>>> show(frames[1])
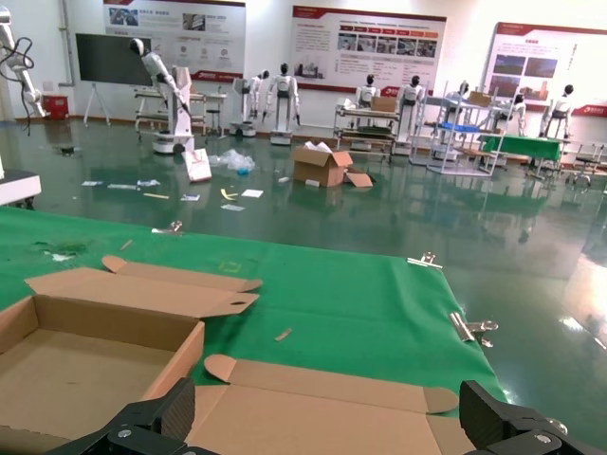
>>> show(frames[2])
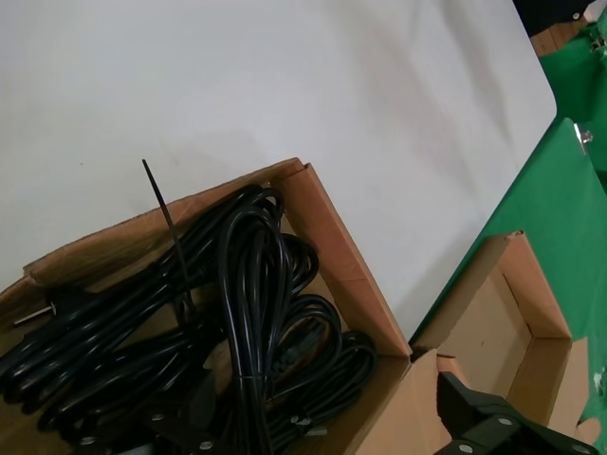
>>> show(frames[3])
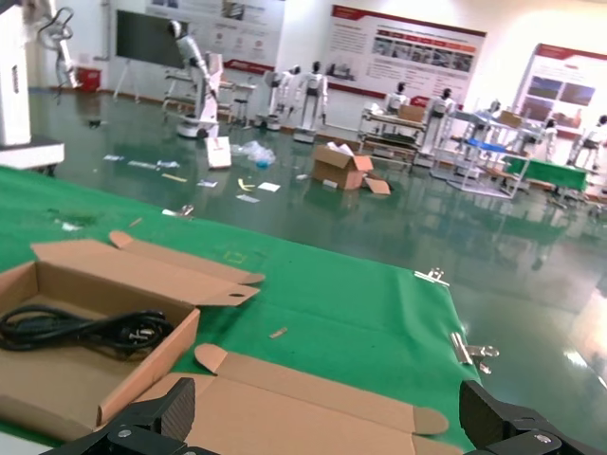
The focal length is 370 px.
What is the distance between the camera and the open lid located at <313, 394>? 0.44 m
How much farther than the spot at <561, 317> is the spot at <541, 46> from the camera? 2.96 m
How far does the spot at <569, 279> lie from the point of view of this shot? 3.20 m
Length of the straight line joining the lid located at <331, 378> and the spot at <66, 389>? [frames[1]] 0.31 m
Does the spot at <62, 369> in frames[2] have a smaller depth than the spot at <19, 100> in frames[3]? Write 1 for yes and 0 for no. 1
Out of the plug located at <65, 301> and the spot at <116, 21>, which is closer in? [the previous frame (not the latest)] the plug located at <65, 301>
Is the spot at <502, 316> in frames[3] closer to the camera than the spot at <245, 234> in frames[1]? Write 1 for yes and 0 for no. 1
